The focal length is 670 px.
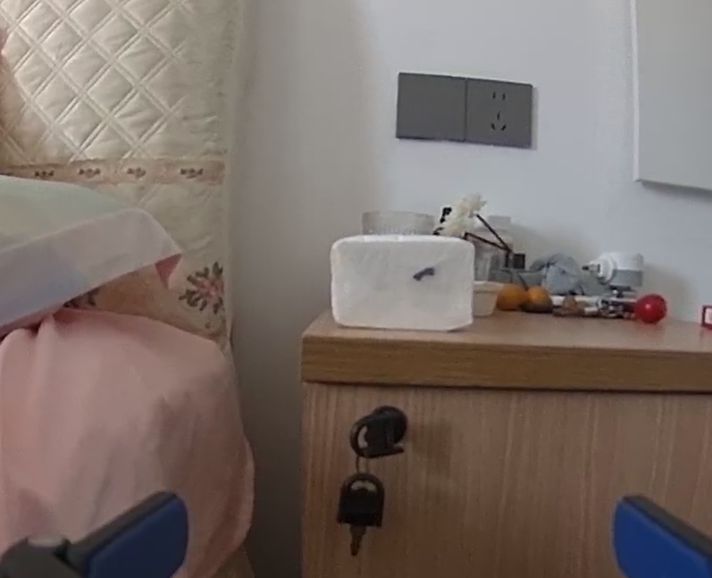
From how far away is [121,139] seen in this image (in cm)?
67.5

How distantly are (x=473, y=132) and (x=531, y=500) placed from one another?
0.56 metres

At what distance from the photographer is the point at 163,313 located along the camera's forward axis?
2.239 feet

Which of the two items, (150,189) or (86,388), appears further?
(150,189)

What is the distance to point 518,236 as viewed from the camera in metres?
0.83

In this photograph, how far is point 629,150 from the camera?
2.704 ft

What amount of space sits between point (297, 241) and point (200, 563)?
1.522 feet

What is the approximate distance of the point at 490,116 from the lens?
0.82 meters

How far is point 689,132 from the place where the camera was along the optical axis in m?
0.80

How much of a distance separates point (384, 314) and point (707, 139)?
640 millimetres

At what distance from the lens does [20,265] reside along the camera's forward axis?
403 mm

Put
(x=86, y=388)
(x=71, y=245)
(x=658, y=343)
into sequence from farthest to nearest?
(x=71, y=245) → (x=658, y=343) → (x=86, y=388)

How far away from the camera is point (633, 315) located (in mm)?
634

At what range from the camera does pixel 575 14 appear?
81.7 centimetres

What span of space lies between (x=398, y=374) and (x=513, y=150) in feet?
1.78

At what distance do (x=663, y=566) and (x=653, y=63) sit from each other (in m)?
0.86

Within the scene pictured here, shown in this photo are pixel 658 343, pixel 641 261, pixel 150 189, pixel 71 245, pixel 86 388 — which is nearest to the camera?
pixel 86 388

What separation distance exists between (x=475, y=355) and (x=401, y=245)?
0.09 m

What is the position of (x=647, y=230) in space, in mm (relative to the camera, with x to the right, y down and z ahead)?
(389, -84, 829)

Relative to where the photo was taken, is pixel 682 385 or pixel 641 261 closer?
pixel 682 385

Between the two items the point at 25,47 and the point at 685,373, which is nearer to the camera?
the point at 685,373

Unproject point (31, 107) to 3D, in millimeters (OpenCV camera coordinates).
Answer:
(-373, -213, 676)

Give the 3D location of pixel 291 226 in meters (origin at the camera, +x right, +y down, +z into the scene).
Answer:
(-0.081, -0.078, 0.824)
